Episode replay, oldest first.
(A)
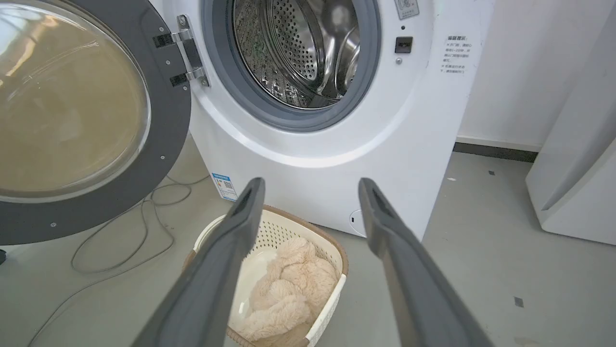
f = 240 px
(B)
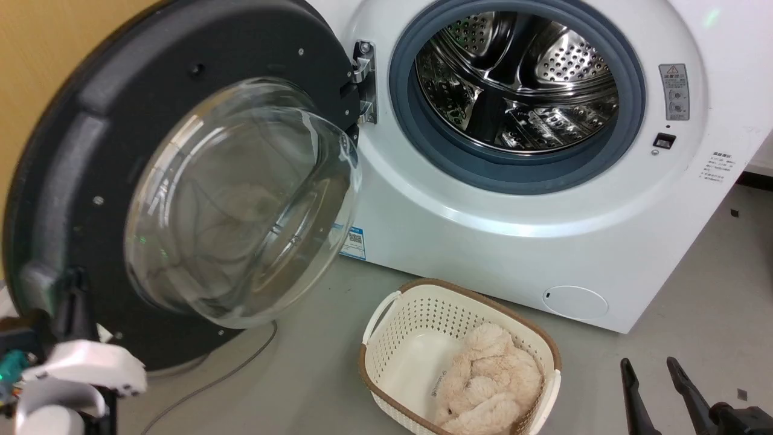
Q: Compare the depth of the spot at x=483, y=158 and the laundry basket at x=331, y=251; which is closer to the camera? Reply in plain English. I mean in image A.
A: I'd say the laundry basket at x=331, y=251.
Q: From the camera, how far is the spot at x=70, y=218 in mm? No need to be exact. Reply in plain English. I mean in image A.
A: I'd say 414 millimetres.
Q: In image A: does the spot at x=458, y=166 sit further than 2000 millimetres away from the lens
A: No.
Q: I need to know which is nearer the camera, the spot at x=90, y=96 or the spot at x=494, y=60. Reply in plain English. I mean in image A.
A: The spot at x=90, y=96 is closer.
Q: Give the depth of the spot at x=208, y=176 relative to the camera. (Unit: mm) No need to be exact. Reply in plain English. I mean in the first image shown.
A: Estimated at 953 millimetres.
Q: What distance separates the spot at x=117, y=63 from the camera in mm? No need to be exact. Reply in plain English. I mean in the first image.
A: Approximately 386 millimetres.
